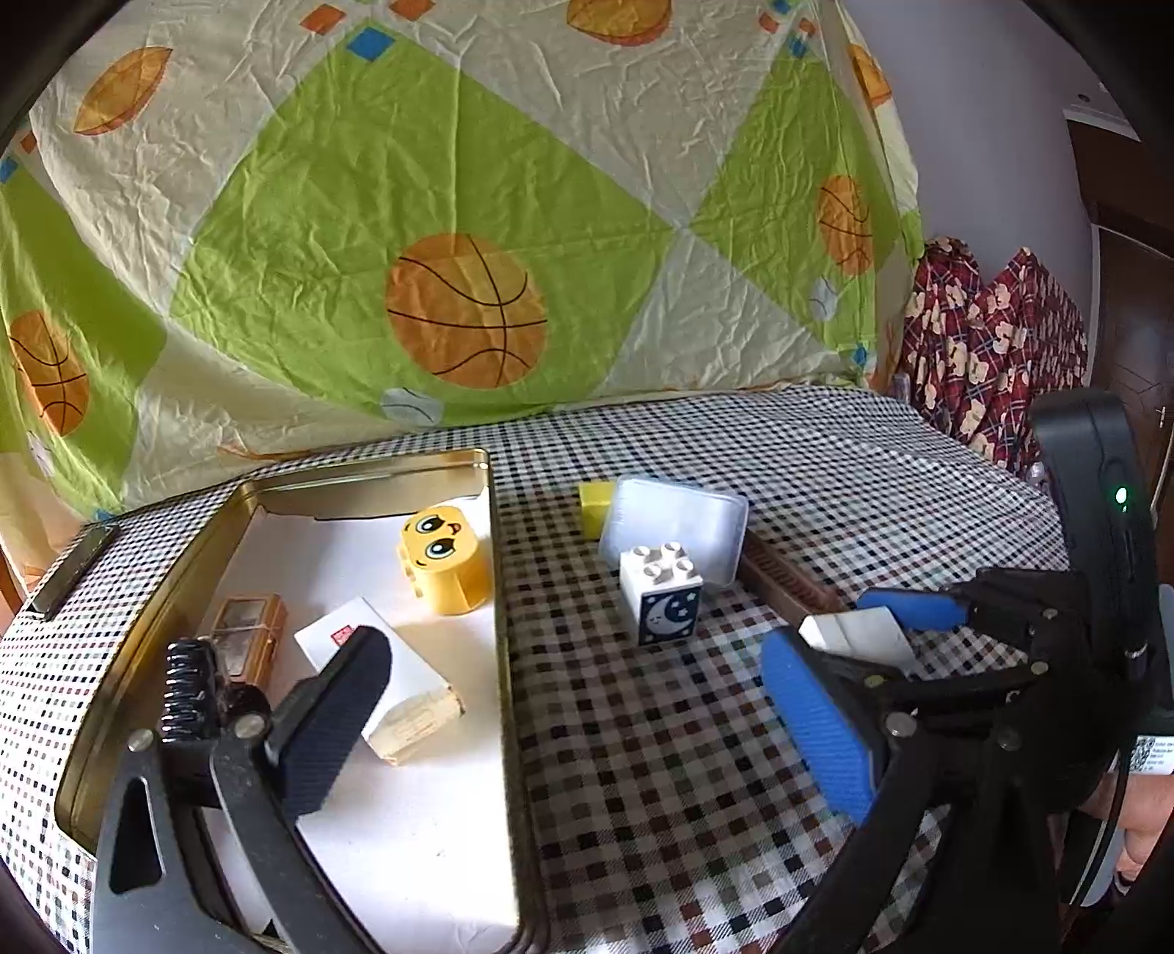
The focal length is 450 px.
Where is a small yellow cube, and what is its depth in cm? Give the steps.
Position in the image: (594, 503)
Edges: (596, 481), (596, 541)
Size in pixels = 541 − 481 = 60 px
Physical size ≈ 4.0 cm
Distance = focal length × physical size / size in pixels = 450 × 4.0 / 60 = 30.0 cm
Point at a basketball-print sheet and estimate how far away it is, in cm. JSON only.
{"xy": [469, 309], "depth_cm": 38.7}
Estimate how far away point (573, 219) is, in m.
0.378
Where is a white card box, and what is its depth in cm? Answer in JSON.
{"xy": [411, 684], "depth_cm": 15.5}
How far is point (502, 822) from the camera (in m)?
0.127
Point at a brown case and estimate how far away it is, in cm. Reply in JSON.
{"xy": [245, 630], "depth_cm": 18.1}
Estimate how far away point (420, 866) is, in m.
0.108
